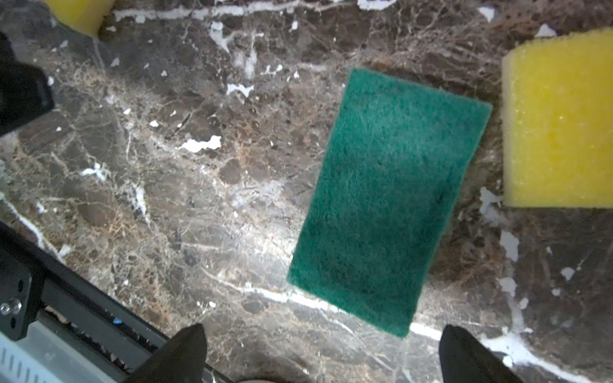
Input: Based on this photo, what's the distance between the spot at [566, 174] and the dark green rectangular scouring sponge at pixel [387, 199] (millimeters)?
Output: 74 mm
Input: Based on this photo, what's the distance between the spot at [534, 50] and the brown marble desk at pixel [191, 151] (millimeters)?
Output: 200 mm
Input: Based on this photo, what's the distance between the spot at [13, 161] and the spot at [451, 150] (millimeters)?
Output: 350 mm
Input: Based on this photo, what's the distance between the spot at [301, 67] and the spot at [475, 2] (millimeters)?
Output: 97 mm
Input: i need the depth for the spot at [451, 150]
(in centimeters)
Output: 12 cm
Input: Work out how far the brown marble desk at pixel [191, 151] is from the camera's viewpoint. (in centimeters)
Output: 19 cm
